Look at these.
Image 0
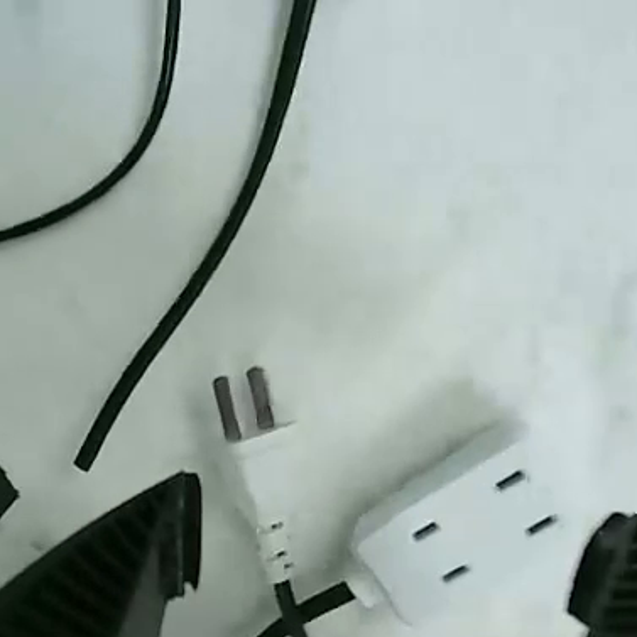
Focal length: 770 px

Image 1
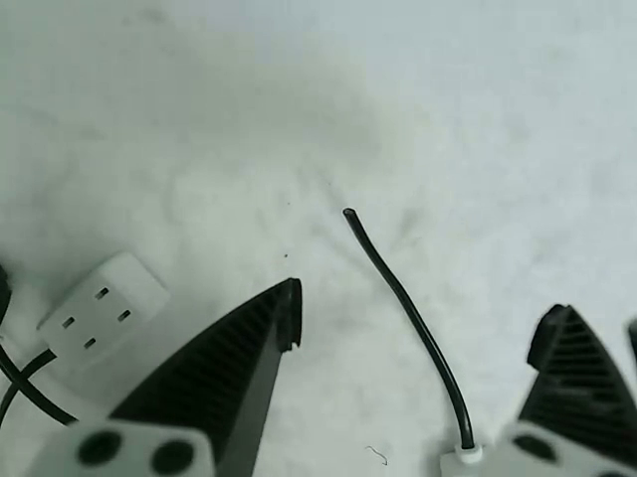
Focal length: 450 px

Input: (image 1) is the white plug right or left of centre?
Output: Left.
